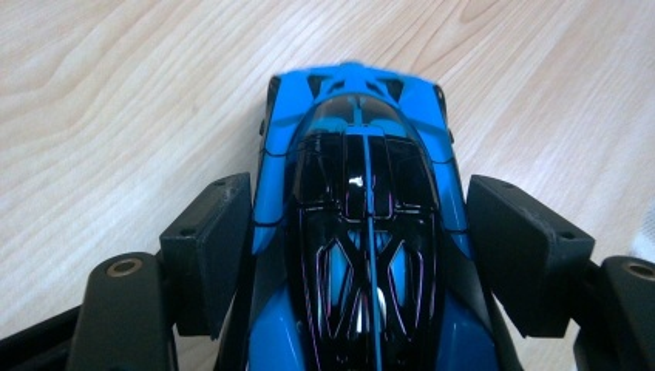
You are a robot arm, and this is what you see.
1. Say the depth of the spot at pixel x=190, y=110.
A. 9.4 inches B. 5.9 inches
B
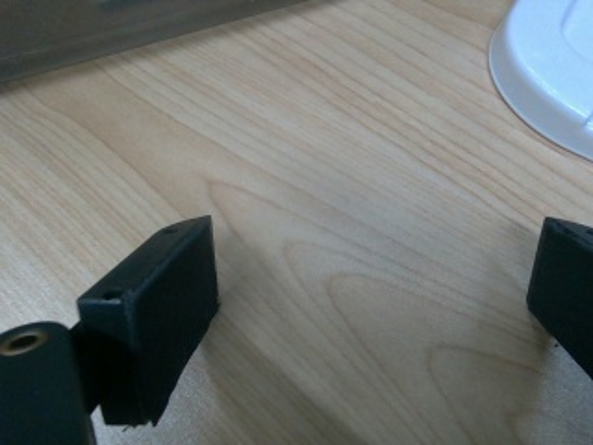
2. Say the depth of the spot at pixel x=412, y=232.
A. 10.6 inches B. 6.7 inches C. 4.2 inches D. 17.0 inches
C
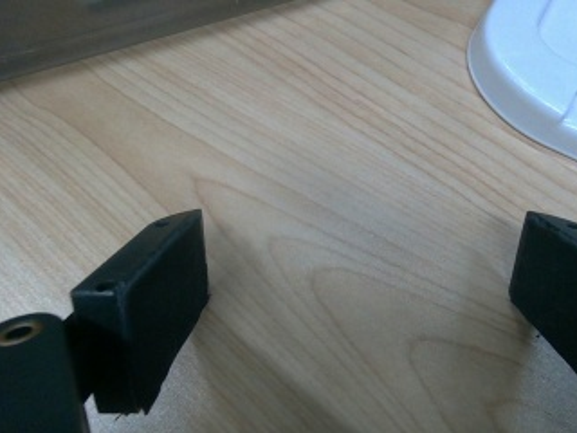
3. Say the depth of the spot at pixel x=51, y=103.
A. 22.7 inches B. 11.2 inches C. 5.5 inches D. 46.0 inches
C
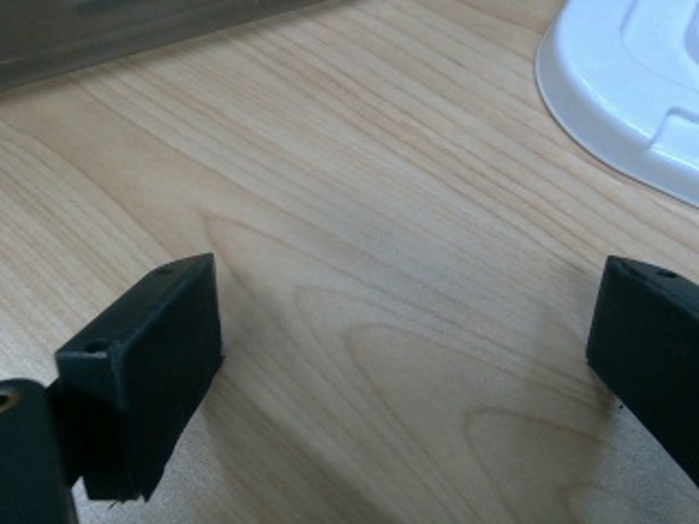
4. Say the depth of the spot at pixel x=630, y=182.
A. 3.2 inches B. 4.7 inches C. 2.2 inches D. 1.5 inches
B
